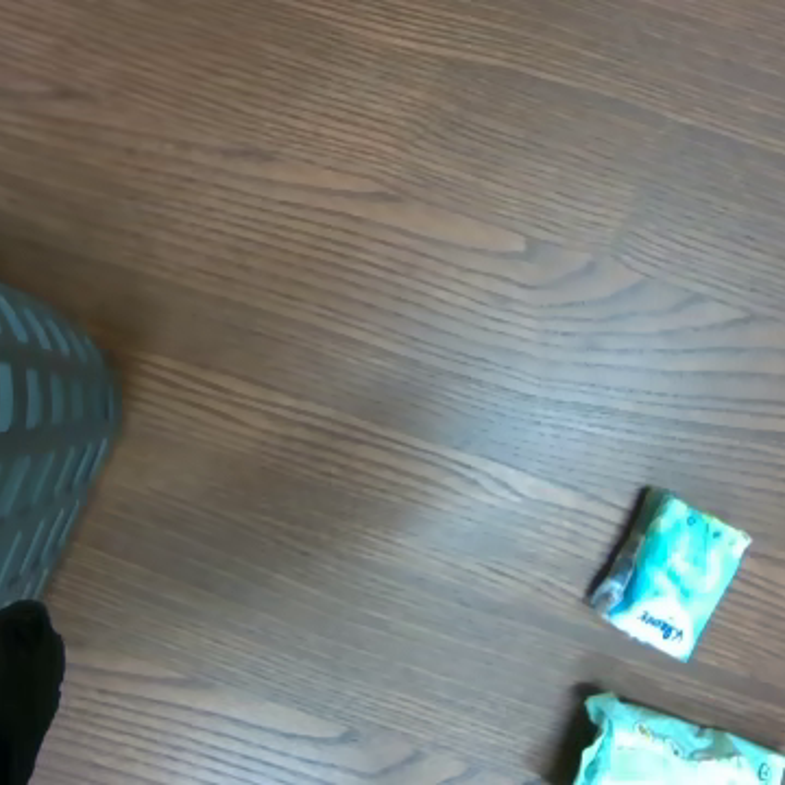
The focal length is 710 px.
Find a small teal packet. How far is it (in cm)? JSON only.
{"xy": [674, 565], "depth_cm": 35.4}
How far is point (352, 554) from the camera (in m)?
0.383
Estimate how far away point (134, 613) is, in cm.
38.1
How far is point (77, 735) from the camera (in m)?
0.380
